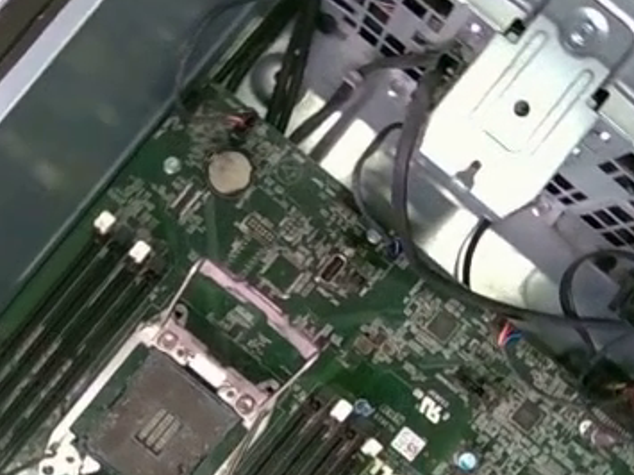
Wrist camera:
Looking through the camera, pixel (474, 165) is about twenty-six centimetres away.
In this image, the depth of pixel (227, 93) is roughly thirty-four centimetres.
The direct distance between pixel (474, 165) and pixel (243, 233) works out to twelve centimetres.
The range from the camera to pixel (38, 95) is twenty centimetres.
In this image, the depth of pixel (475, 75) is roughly twenty-seven centimetres.
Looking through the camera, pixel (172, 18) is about twenty-seven centimetres away.
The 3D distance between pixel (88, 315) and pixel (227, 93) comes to twelve centimetres.
